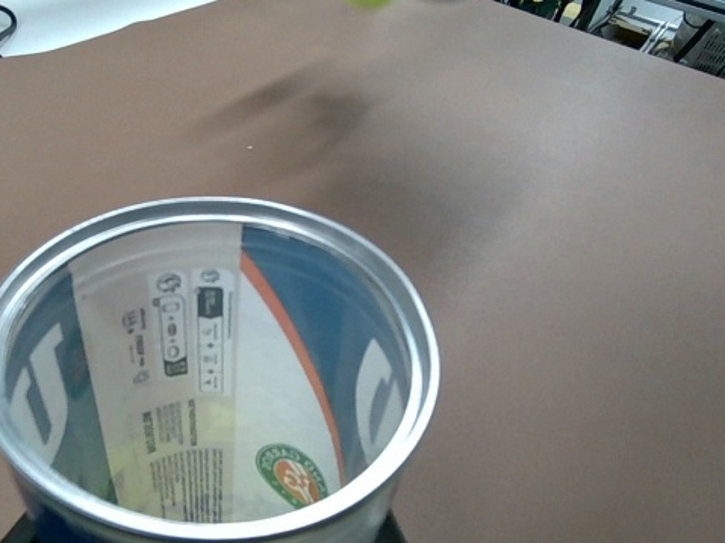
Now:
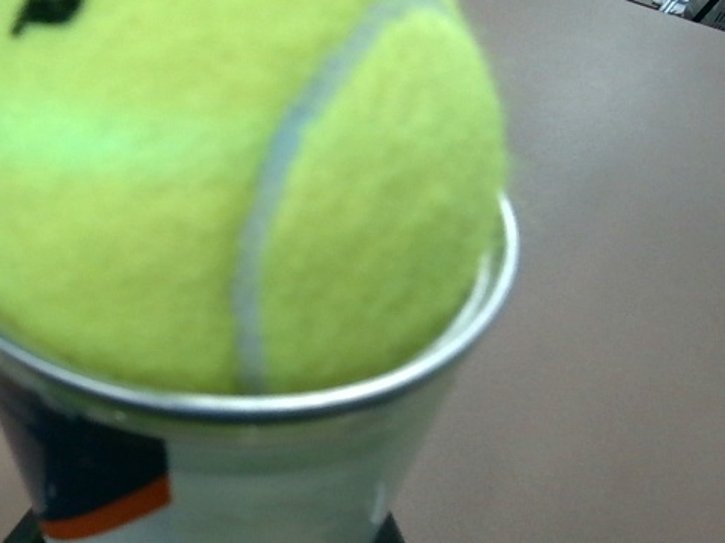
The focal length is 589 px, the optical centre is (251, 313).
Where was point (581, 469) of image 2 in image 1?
[568, 517]
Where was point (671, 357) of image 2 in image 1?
[654, 405]
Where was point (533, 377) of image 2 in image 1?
[522, 425]
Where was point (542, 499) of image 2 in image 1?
out of view
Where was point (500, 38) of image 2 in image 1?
[492, 81]
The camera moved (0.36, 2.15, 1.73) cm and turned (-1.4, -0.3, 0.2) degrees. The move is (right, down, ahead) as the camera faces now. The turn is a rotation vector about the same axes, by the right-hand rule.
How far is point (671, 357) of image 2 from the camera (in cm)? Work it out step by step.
Match in image 1: (654, 405)
Lens distortion: small
Without the rotation = (654, 405) rotated by (1.4, 0.3, -0.2) degrees = (657, 389)
Disparity in y = 389 - 357 = 32 px
Pixels from centre = 389 - 313 = 76 px
Depth = (focal length * move down - pixels from centre * move ahead) / disparity = (589 * 2.15 - 76 * 1.73) / 32 = (1266.35 - 131.48) / 32 = 1134.87 / 32 = 35.5 cm
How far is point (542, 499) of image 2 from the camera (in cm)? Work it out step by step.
Match in image 1: out of view, so can't triangulate
Depth by eye ≈ 28.0 cm
